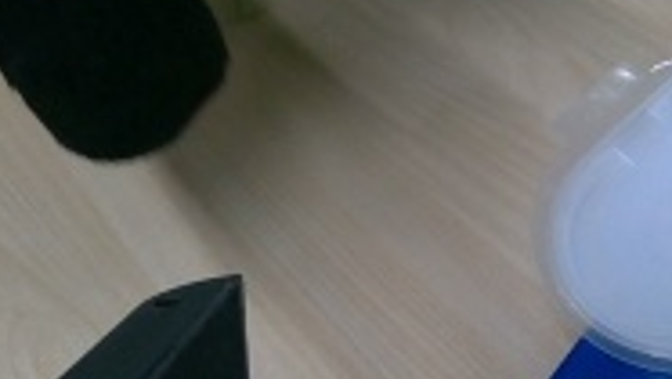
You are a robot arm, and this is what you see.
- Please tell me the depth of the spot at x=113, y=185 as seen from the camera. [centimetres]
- 27.2 centimetres
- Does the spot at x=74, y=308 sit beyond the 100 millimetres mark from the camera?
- Yes
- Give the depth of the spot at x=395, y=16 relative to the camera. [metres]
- 0.297 metres
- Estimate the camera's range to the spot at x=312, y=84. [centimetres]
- 28.3 centimetres
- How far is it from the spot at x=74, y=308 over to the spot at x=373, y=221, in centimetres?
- 9.2 centimetres
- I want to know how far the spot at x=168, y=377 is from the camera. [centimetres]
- 7.8 centimetres
